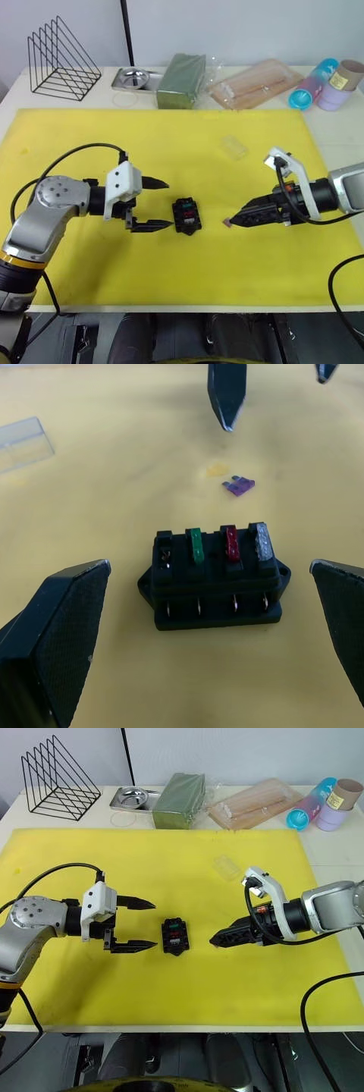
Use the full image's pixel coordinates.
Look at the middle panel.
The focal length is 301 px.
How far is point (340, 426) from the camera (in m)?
0.255
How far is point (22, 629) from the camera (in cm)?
6.0
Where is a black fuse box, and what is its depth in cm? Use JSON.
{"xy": [217, 573], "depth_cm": 14.0}
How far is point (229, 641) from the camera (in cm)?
14.7
